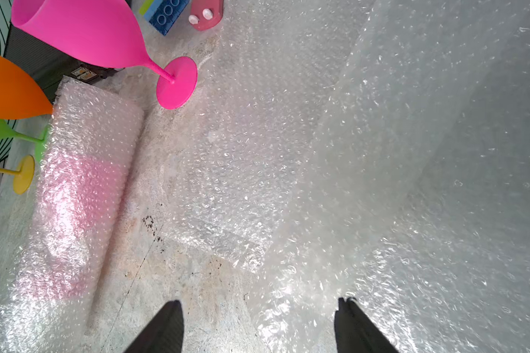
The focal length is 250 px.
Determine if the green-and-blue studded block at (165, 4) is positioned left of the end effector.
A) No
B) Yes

B

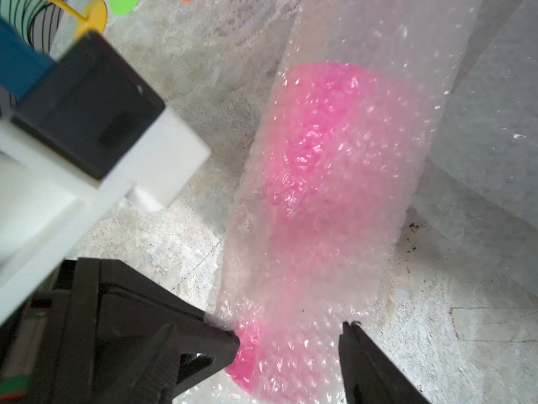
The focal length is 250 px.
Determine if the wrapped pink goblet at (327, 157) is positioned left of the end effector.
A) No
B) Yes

A

